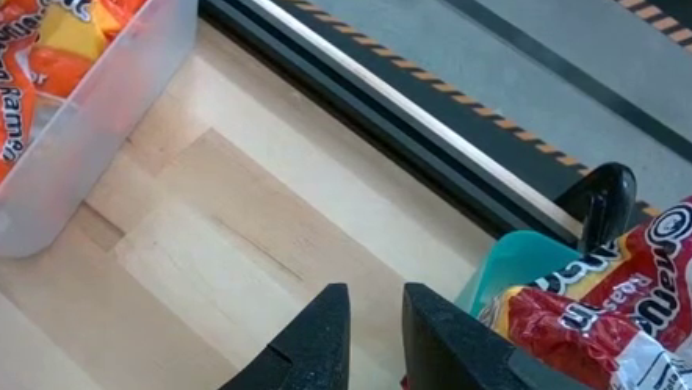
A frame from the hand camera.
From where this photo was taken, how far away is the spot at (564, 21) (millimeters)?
Roughly 1575 mm.
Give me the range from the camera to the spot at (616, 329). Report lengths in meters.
Roughly 0.113 m.
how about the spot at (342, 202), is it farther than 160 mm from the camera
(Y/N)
Y.
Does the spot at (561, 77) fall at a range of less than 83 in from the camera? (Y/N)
Y.
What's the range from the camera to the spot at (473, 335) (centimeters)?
Roughly 8.0 cm.
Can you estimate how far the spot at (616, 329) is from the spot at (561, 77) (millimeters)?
Roughly 1509 mm.
